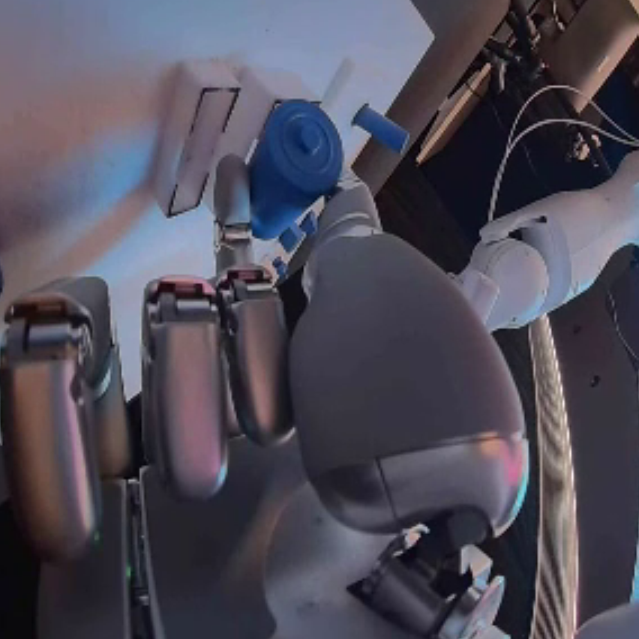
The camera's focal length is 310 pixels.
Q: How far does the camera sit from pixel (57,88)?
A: About 5.2 cm.
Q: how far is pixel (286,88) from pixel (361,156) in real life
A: About 27.2 cm.
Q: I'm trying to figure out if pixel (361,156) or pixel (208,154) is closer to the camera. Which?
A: Pixel (208,154).
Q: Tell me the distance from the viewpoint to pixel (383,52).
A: About 19.0 cm.
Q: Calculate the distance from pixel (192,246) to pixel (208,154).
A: About 8.1 cm.
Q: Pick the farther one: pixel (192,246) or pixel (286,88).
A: Pixel (192,246).
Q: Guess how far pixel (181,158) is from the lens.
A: About 10.0 cm.
